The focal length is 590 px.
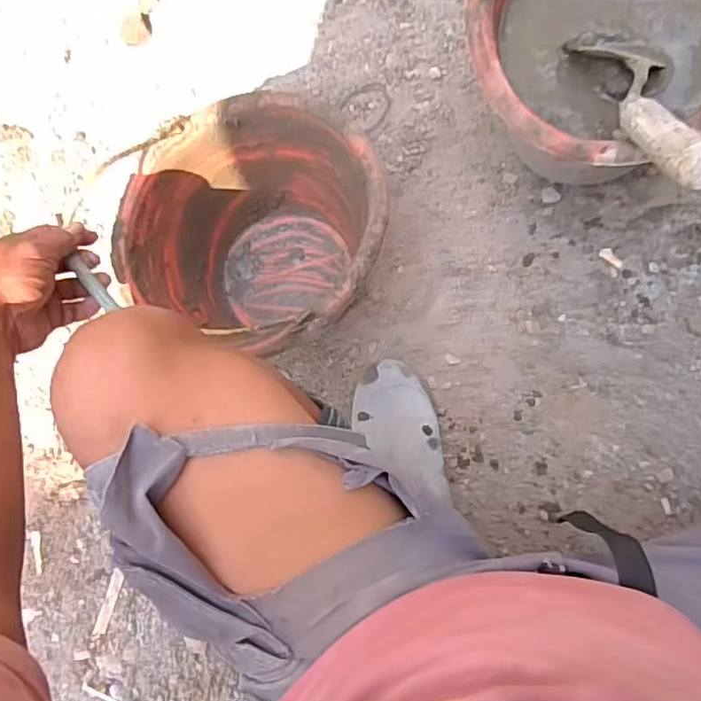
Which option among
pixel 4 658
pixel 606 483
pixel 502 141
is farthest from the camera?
pixel 502 141

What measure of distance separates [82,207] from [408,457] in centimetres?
62.2

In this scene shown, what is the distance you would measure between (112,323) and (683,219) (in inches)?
26.71

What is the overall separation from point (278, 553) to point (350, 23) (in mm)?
763

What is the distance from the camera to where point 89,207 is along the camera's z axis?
897 mm

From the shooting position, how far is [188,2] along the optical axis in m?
0.920

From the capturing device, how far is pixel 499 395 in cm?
73.7

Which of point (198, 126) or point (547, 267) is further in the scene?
point (547, 267)

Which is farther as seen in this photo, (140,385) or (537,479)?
(537,479)

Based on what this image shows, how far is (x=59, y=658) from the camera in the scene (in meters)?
0.802

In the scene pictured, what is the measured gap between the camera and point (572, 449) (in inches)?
28.48

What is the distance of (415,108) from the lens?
0.829 meters

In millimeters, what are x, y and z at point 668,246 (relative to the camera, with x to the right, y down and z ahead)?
(380, -119, 744)

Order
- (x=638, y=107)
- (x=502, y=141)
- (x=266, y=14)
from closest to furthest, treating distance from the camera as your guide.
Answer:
(x=638, y=107) < (x=502, y=141) < (x=266, y=14)

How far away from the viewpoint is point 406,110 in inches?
32.73

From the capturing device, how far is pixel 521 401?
2.405 ft

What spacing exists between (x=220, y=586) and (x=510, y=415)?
459 mm

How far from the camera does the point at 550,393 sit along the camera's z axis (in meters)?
0.731

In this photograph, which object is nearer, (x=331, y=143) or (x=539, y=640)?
(x=539, y=640)

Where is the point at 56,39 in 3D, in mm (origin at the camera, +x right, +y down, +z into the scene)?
(-456, -474, 951)

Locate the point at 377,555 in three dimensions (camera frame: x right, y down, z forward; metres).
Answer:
(0.020, 0.151, 0.421)

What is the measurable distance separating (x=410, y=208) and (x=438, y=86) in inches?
6.55

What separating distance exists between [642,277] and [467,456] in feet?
0.982
